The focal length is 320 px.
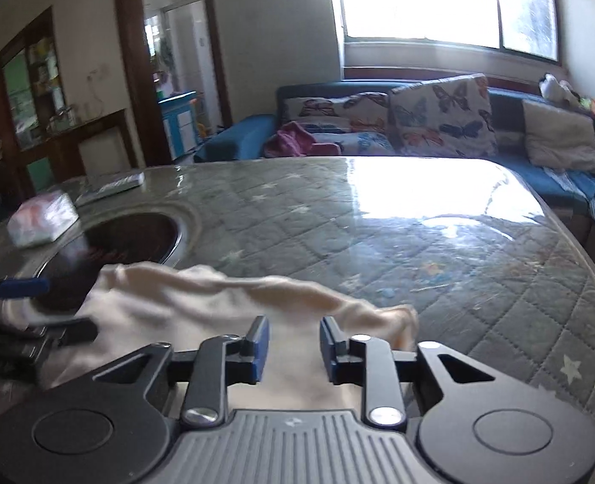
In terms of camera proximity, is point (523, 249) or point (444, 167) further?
point (444, 167)

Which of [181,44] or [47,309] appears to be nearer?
[47,309]

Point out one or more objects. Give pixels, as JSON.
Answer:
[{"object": "cabinet", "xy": [34, 94]}]

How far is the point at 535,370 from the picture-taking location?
159mm

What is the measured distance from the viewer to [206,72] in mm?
3820

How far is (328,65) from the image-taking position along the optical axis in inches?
68.29

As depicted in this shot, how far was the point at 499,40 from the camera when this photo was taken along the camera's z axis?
72.17 inches

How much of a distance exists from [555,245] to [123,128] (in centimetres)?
271.2

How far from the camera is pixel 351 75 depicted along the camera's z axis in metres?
1.94

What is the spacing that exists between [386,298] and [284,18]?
198.8 centimetres

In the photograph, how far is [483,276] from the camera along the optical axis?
0.25 m

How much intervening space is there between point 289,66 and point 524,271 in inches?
75.83

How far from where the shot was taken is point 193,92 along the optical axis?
10.296 feet

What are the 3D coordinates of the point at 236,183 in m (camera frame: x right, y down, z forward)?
(-0.099, -0.096, 0.503)

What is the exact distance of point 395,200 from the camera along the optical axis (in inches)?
15.47

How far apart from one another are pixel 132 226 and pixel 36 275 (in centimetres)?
17.2

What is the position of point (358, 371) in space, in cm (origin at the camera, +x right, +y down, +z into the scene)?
(2.0, 4.2, 9.4)

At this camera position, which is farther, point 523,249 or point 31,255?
point 31,255
